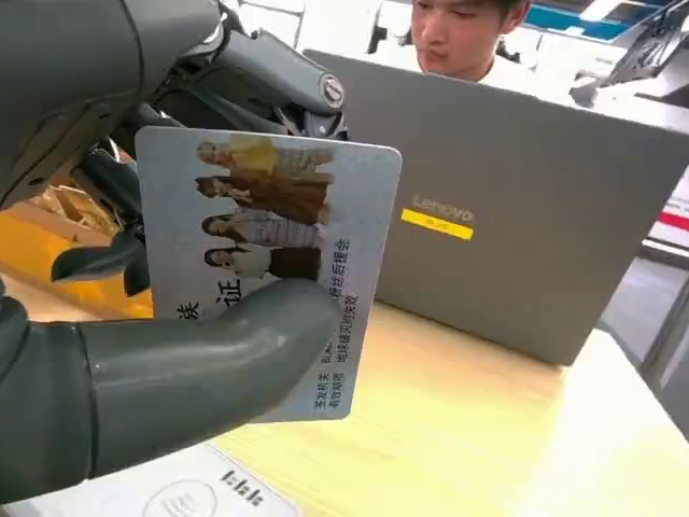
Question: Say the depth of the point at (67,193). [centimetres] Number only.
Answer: 44.7

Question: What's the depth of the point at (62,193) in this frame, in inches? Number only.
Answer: 17.4

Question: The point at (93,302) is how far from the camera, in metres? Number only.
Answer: 0.402

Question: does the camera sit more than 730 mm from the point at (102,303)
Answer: no

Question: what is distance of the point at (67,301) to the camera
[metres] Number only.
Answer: 0.410

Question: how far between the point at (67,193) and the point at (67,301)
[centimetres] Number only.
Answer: 11.3

